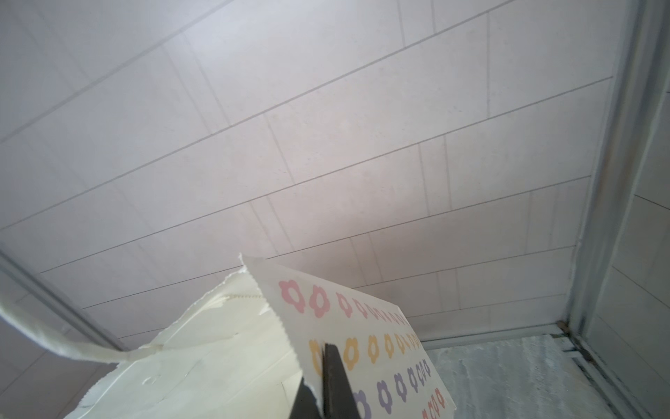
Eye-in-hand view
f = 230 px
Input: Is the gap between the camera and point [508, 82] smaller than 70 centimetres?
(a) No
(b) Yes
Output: b
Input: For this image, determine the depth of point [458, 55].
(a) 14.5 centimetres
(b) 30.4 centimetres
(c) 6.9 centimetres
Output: b
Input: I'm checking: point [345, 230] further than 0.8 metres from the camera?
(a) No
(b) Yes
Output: a
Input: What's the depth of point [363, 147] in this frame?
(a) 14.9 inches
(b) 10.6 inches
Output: a
